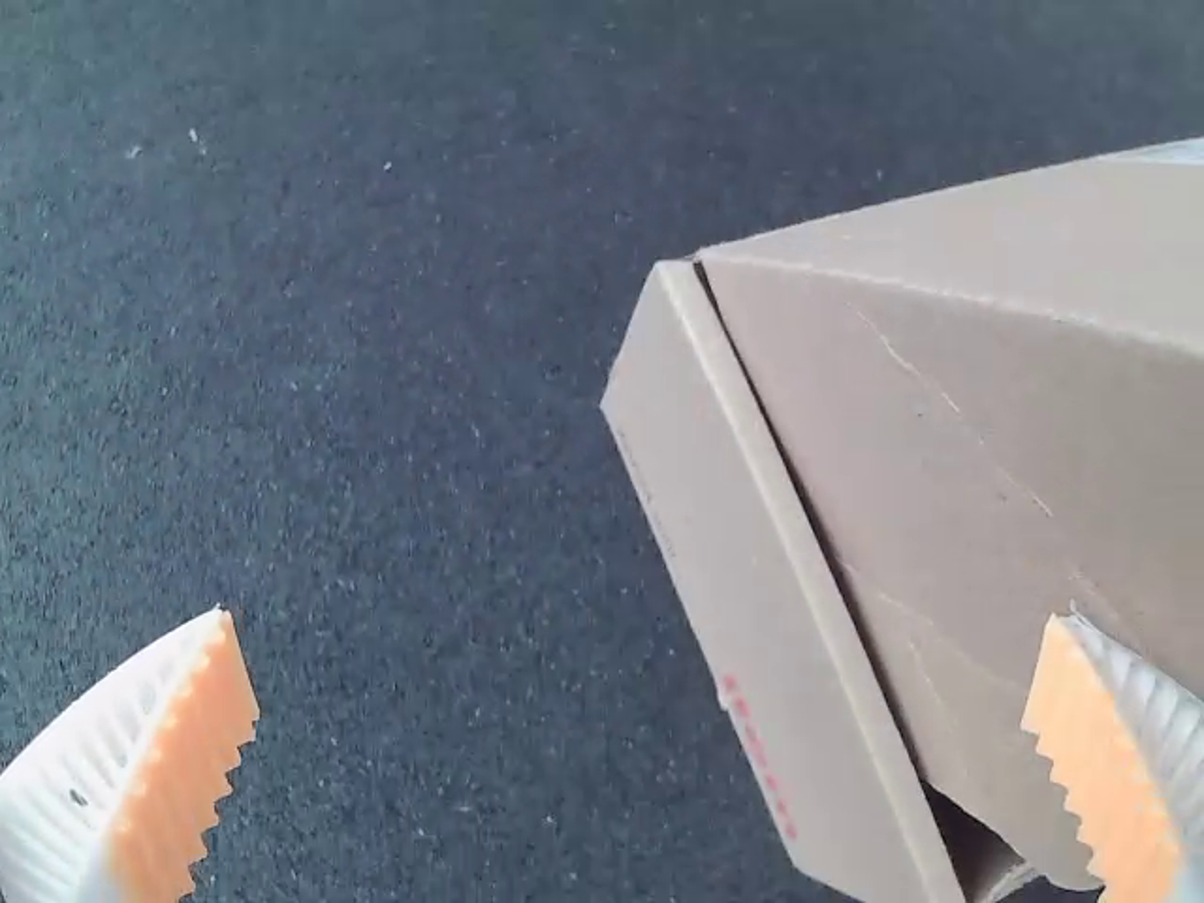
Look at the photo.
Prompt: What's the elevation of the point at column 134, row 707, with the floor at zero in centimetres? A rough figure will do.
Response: 13

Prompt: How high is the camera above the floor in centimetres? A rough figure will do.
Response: 24

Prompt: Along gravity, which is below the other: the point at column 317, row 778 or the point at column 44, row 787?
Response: point at column 317, row 778

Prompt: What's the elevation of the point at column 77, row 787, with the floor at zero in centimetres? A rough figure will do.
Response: 14

